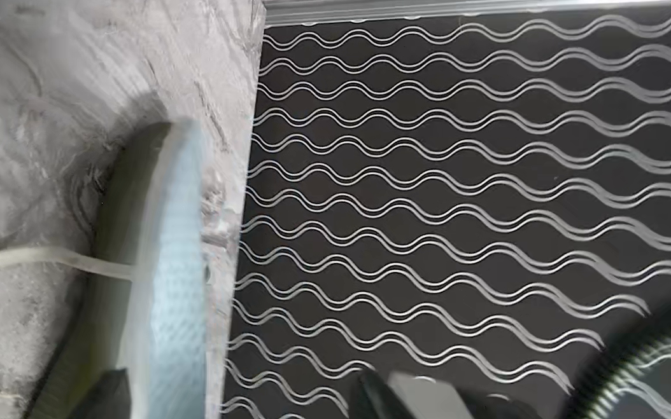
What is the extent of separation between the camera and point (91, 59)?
10.72 inches

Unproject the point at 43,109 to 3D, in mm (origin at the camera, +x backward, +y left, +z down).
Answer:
(-235, 184, -59)

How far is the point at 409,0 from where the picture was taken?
2.101ft

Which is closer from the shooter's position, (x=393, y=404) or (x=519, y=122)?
(x=393, y=404)

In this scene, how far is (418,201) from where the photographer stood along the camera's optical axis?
2.057ft

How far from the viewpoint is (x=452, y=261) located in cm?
61.2

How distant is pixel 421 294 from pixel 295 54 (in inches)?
15.05

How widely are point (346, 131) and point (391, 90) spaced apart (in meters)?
0.086

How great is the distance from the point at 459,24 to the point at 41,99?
0.580m

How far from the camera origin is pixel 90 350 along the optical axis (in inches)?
10.04

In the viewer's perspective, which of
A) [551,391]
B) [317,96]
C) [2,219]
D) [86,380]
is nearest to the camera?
[2,219]

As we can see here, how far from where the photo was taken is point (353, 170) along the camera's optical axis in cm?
64.5

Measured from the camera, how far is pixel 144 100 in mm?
341

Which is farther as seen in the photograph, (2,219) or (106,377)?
(2,219)

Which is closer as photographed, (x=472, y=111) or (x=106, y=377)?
(x=106, y=377)

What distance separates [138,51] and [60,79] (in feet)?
0.296

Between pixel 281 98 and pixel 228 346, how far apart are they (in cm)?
35.7

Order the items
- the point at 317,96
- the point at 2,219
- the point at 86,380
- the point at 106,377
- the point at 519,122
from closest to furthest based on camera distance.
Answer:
the point at 106,377 < the point at 2,219 < the point at 86,380 < the point at 519,122 < the point at 317,96

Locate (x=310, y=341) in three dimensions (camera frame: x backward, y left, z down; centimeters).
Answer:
(-62.7, 4.0, 16.9)

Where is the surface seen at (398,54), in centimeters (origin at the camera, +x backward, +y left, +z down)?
(-65.4, -9.0, -21.9)

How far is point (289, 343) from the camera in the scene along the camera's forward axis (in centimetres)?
63.1

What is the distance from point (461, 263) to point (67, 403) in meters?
0.484

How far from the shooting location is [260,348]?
63.7 centimetres
